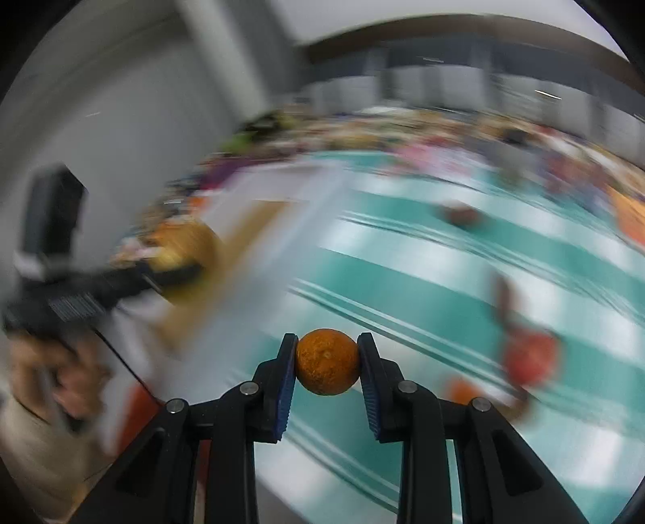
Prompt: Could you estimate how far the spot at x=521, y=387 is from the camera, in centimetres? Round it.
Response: The spot at x=521, y=387 sits about 17 centimetres away.

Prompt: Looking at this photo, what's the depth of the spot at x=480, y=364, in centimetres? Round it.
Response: About 23 centimetres.

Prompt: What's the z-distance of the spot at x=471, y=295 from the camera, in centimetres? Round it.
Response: Around 29 centimetres.

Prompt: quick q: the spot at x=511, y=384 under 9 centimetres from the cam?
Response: no

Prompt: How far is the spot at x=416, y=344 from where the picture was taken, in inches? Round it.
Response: The camera is 11 inches from the spot at x=416, y=344.

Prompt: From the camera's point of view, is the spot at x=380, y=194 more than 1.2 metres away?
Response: no

